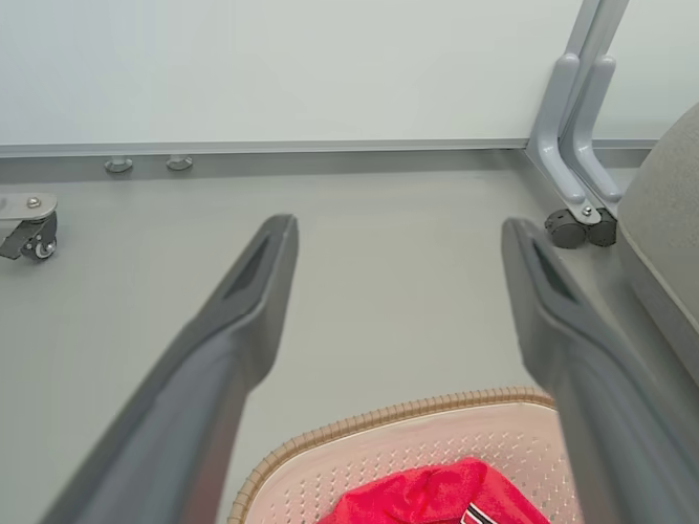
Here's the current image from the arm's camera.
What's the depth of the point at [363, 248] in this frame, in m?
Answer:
0.737
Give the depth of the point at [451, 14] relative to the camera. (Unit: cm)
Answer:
66.3
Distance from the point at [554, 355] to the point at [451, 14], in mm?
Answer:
688
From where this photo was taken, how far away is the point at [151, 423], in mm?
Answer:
67
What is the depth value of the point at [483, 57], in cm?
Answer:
71.8
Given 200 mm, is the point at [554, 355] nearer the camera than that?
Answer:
Yes
